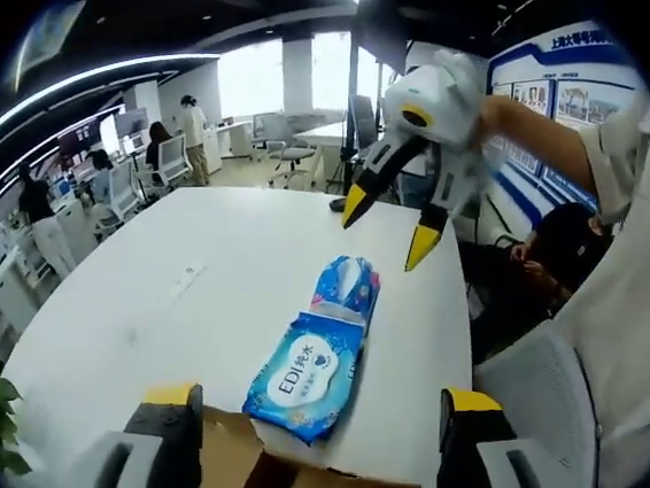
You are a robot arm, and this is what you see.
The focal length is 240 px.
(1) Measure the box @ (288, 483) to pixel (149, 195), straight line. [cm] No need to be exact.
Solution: roughly 329cm
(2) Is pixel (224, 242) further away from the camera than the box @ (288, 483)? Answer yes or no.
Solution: yes
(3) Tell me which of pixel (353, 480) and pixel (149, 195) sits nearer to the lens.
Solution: pixel (353, 480)
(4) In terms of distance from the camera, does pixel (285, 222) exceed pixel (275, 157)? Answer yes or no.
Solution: no
